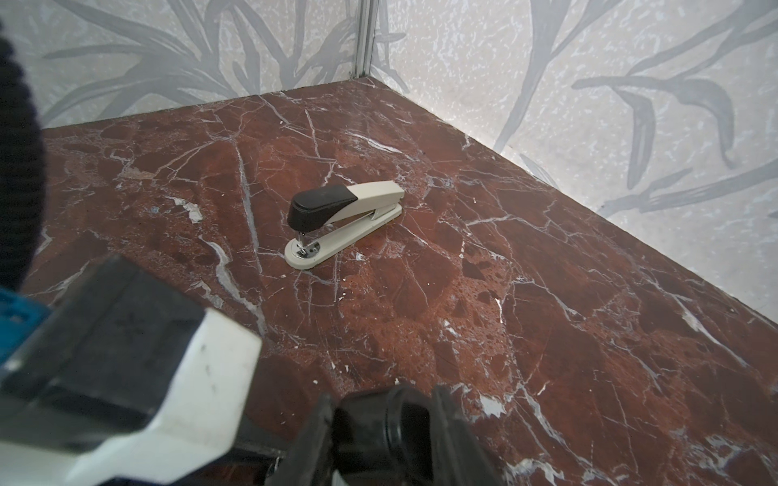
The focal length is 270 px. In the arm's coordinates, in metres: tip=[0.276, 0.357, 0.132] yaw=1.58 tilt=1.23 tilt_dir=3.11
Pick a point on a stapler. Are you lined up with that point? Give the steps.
Stapler: pixel (320, 206)
Where the gripper would land if lowered straight down: (375, 401)
Error right in the picture: about -0.043 m
Error up in the picture: about 0.158 m
Picture right, in the arm's axes = (cos(yaw), sin(yaw)) = (cos(1.58), sin(1.58)) = (-0.009, 1.000)
Picture up, in the arm's axes = (-sin(yaw), cos(yaw)) = (-1.000, -0.009)
Move = error right * picture right + error up * picture up = -0.043 * (-0.009, 1.000) + 0.158 * (-1.000, -0.009) = (-0.158, -0.044) m
New position = tip + move = (0.276, 0.357) + (-0.158, -0.044) = (0.118, 0.313) m
Length of the move = sqrt((-0.158)^2 + (-0.044)^2) = 0.164 m
Lined up (within 0.02 m)? 0.164 >= 0.02, so no
